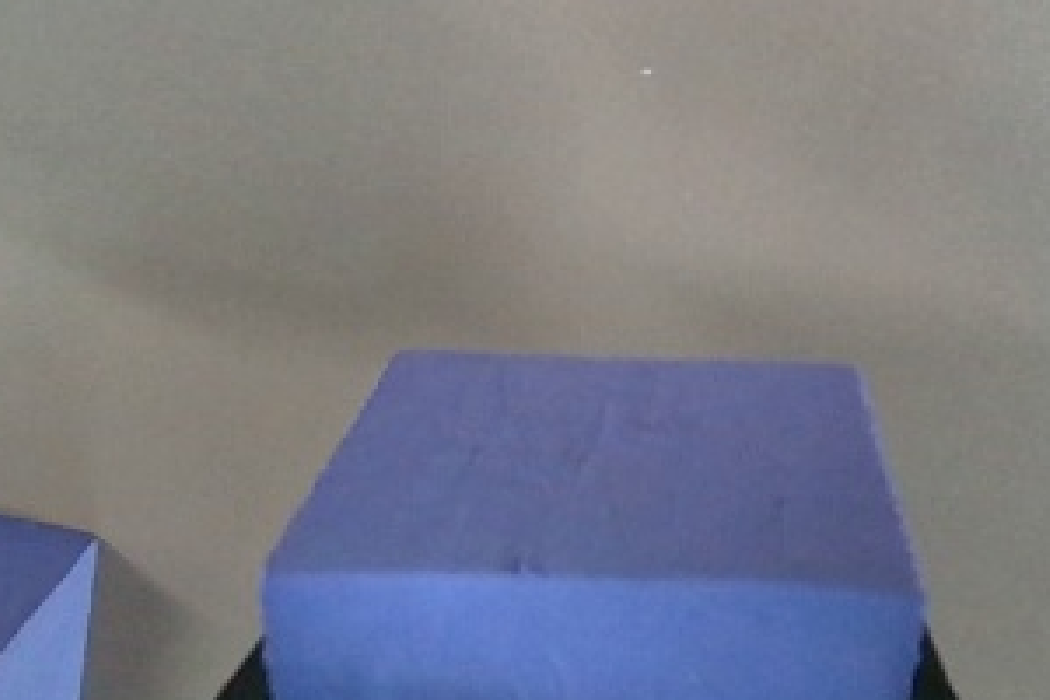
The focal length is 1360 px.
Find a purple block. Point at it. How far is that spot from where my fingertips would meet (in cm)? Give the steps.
Where the fingertips would meet: pixel (605, 685), depth ≈ 16.4 cm
Purple block: pixel (596, 614), depth ≈ 11.7 cm
Forward = object depth - fingertip depth = 11.7 - 16.4 = -4.7 cm
Right of the fingertips ≈ 0.2 cm
Down from the fingertips ≈ -2.4 cm
Distance = √(forward² + right² + down²) = √((-4.7)² + 0.2² + (-2.4)²) = 5.3 cm
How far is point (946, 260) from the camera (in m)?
0.277
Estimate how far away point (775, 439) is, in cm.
14.6
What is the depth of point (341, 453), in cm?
13.8
